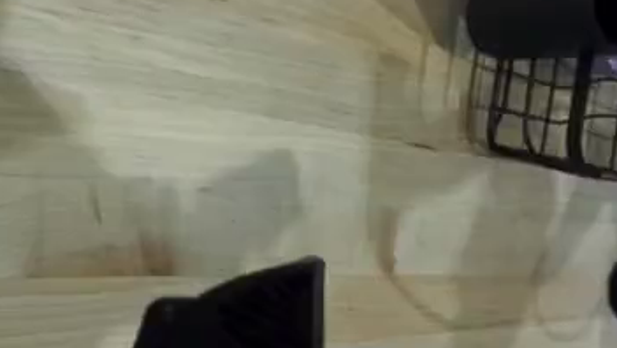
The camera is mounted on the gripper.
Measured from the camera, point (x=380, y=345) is 44 cm away.
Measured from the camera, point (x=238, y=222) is 36 cm away.
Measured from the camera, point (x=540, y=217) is 54 cm away.
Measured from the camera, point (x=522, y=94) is 51 cm away.
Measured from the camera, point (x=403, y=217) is 44 cm away.
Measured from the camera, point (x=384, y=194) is 43 cm away.
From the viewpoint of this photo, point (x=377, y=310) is 43 cm away.
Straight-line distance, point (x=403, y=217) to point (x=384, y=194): 3 cm.
